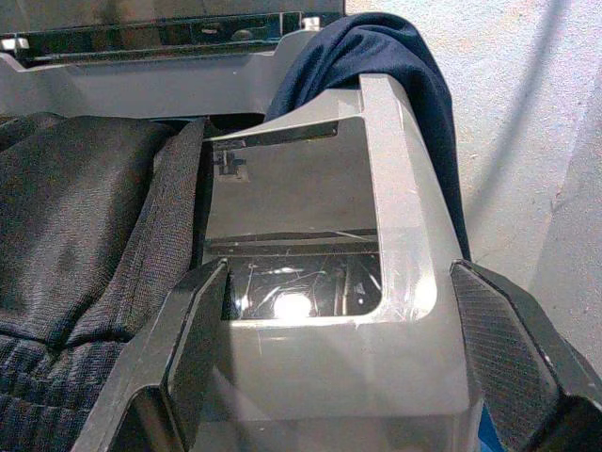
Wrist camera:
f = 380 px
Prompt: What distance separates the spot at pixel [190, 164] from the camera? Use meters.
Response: around 0.138 m

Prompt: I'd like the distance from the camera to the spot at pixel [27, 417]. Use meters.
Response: around 0.089 m

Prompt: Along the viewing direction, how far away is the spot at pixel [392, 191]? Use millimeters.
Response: around 136 mm

